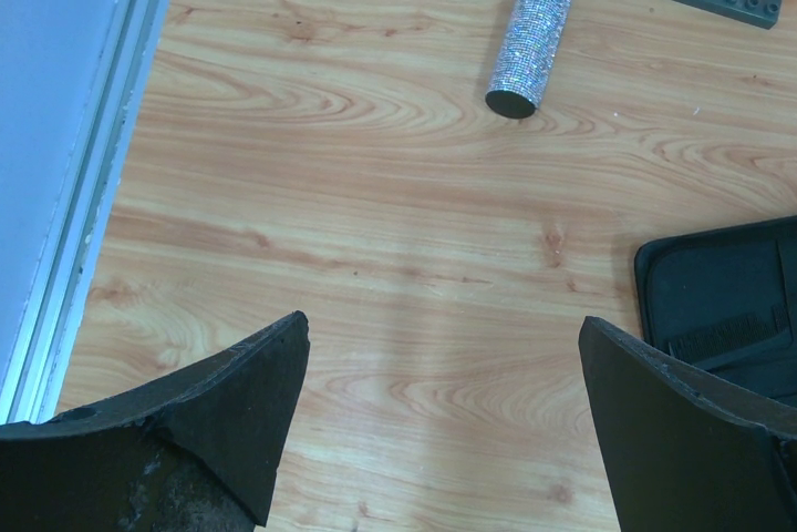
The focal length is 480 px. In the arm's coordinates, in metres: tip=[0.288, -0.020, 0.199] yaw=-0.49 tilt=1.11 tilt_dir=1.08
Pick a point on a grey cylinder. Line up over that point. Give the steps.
Grey cylinder: pixel (538, 47)
Where the gripper would land: (440, 355)
Error right in the picture ≈ 0.065 m
Error up in the picture ≈ 0.214 m
Picture right, in the arm's axes = (cos(yaw), sin(yaw)) = (cos(-0.49), sin(-0.49)) = (0.882, -0.471)
Picture up, in the arm's axes = (-sin(yaw), cos(yaw)) = (0.471, 0.882)
Move = error right · picture right + error up · picture up = 0.065 · (0.882, -0.471) + 0.214 · (0.471, 0.882) = (0.158, 0.158) m
Target = tip + move = (0.288, -0.020) + (0.158, 0.158) = (0.446, 0.138) m
Distance to move = √(0.158² + 0.158²) = 0.223 m
Lined up before moving (within 0.02 m)? 0.223 ≥ 0.02, so no
